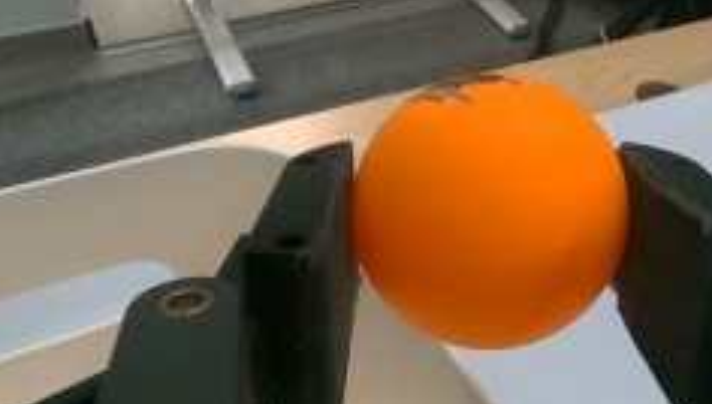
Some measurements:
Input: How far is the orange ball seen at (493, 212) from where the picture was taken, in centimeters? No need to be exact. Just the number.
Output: 8
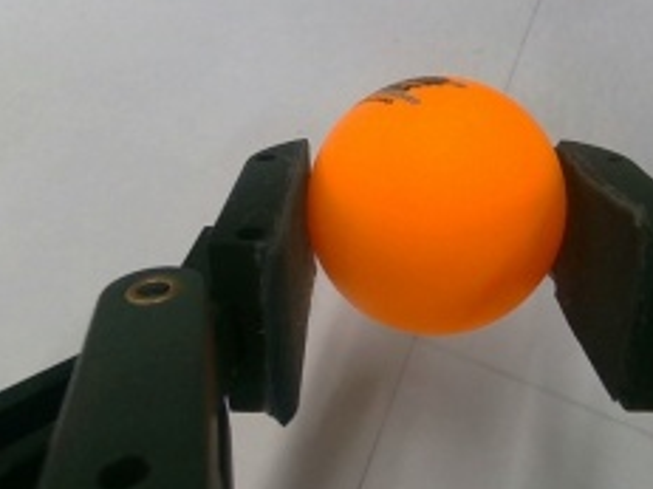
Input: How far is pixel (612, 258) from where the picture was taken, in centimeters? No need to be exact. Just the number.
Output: 7
